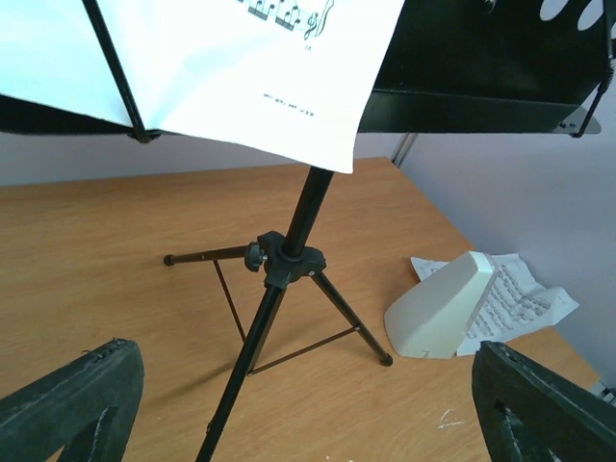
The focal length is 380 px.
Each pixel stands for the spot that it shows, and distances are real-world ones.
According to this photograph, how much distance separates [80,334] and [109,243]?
16.1cm

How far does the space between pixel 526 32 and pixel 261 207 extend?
60.2cm

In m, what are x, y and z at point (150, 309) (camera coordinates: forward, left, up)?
(0.545, 0.224, -0.118)

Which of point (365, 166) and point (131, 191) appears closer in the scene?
point (131, 191)

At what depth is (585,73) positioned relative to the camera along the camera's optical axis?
258mm

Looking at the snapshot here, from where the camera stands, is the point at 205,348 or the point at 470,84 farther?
the point at 205,348

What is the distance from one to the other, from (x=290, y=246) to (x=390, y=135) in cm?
77.3

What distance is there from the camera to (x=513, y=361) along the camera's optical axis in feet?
0.255

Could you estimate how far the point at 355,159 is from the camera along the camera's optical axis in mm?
1016

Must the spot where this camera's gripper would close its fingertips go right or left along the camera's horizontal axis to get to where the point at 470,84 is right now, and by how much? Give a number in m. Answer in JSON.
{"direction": "right", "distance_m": 0.092}

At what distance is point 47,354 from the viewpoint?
1.519 feet

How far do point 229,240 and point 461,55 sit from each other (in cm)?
54.6

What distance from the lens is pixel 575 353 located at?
72.2cm

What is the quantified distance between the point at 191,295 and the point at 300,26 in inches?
19.98

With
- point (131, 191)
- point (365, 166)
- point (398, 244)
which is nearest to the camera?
point (131, 191)

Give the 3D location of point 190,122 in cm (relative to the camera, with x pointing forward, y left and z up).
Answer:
(12.8, 3.9, 3.6)

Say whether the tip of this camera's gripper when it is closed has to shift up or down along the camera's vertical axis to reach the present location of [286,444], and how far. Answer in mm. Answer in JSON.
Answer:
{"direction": "down", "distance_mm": 236}

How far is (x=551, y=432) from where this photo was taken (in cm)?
6.4

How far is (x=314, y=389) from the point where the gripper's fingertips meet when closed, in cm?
47.4

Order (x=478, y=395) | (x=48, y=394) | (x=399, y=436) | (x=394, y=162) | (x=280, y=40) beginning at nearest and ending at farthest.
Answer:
1. (x=48, y=394)
2. (x=478, y=395)
3. (x=280, y=40)
4. (x=399, y=436)
5. (x=394, y=162)

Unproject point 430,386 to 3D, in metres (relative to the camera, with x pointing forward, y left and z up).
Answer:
(0.583, -0.196, -0.246)

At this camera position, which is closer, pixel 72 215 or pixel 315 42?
pixel 315 42

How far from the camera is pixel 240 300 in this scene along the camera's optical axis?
59.9 centimetres

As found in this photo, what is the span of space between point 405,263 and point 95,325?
56.0 centimetres

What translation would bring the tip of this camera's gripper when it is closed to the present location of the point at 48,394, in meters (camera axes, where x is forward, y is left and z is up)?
(-0.031, 0.045, 0.005)

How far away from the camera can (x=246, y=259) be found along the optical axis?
0.338 metres

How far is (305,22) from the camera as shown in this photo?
5.44 inches
